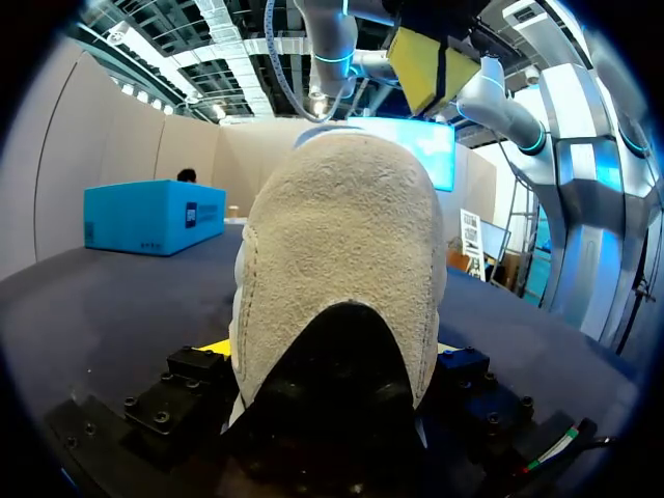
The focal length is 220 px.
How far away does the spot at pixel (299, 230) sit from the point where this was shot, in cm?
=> The camera is 6.0 centimetres from the spot at pixel (299, 230).
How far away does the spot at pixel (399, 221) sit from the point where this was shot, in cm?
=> The camera is 6.1 centimetres from the spot at pixel (399, 221).
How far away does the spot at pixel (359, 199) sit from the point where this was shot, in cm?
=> The camera is 6.1 centimetres from the spot at pixel (359, 199).
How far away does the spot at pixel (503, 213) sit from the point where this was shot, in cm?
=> The camera is 232.3 centimetres from the spot at pixel (503, 213).
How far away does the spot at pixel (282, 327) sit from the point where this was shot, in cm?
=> The camera is 5.7 centimetres from the spot at pixel (282, 327).
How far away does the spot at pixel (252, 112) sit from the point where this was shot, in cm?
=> The camera is 406.8 centimetres from the spot at pixel (252, 112).
